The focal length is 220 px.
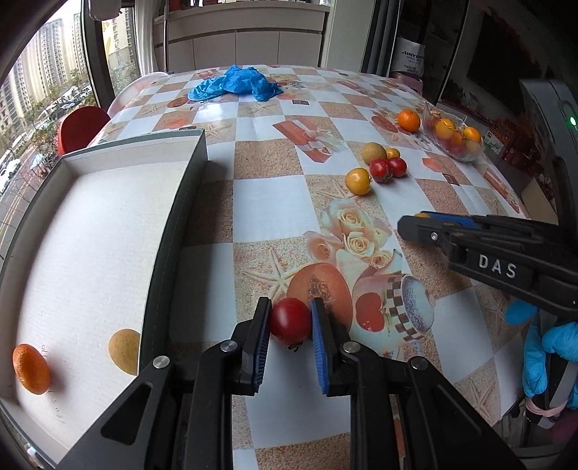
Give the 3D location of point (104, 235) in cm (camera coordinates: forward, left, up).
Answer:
(13.7, 15.4, 0.9)

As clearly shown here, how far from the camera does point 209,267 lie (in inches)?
5.45

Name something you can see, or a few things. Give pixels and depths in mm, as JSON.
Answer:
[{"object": "yellowish fruit", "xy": [125, 346], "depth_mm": 82}, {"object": "red tomato", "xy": [289, 321], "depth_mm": 105}]

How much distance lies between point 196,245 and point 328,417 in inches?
5.42

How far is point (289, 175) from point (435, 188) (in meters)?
0.166

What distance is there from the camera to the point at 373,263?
15.1cm

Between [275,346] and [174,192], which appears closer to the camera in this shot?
[275,346]

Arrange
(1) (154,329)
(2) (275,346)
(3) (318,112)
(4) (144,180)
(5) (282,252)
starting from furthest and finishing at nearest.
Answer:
(3) (318,112)
(4) (144,180)
(5) (282,252)
(2) (275,346)
(1) (154,329)

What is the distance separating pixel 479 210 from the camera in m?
0.205

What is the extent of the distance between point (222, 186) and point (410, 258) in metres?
0.165

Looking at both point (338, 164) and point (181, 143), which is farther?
point (338, 164)

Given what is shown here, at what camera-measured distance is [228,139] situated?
0.220 meters

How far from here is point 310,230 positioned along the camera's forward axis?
161 millimetres

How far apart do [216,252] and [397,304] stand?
0.128 metres

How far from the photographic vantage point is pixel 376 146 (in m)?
0.199

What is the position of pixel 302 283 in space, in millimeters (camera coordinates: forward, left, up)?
(139, -7, -23)

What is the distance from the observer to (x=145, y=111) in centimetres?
27.2

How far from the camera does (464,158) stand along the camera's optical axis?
0.827ft
